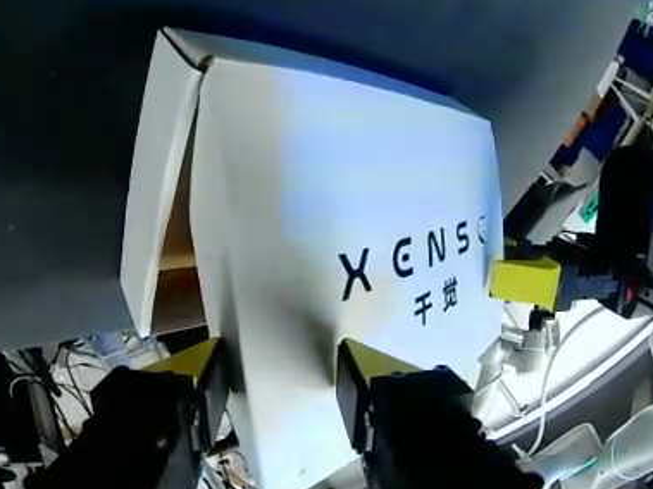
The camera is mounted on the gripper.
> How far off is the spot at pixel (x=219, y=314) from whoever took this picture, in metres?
0.115 metres
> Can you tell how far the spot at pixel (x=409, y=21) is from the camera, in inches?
6.3 inches
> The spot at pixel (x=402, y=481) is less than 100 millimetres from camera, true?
yes
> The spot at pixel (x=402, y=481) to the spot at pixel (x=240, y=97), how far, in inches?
4.2 inches
